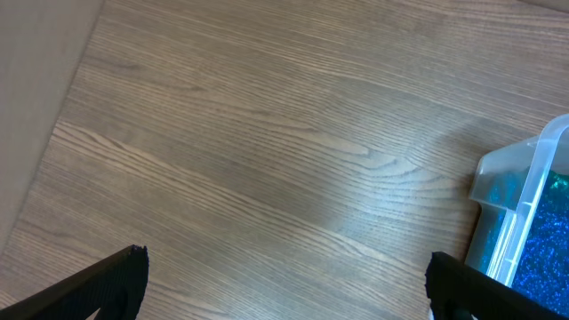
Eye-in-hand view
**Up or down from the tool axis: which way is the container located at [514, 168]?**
Move down.

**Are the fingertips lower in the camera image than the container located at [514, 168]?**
Yes.

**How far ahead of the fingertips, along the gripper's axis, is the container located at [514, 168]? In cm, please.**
About 18.2 cm along the axis.

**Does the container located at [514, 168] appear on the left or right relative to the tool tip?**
The container located at [514, 168]? right.

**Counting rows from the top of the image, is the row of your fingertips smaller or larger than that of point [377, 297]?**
The row number is smaller for the fingertips.

